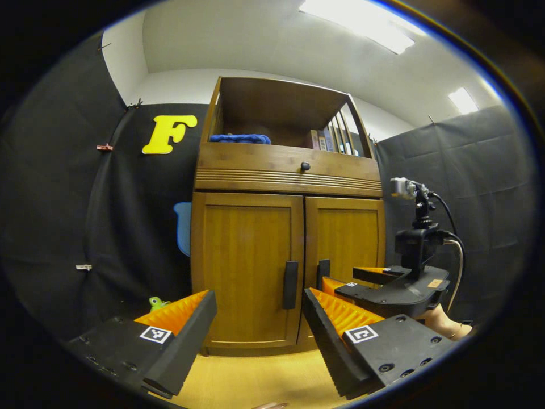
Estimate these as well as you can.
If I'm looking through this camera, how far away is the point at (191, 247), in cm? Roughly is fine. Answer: Roughly 43 centimetres.
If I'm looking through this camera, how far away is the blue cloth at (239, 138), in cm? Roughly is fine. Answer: Roughly 58 centimetres.
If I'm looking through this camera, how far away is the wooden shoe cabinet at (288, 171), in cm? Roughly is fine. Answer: Roughly 52 centimetres.
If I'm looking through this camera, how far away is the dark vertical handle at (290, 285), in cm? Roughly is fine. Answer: Roughly 43 centimetres.
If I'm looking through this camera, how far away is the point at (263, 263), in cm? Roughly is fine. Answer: Roughly 46 centimetres.
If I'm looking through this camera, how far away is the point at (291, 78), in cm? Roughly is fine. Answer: Roughly 170 centimetres.
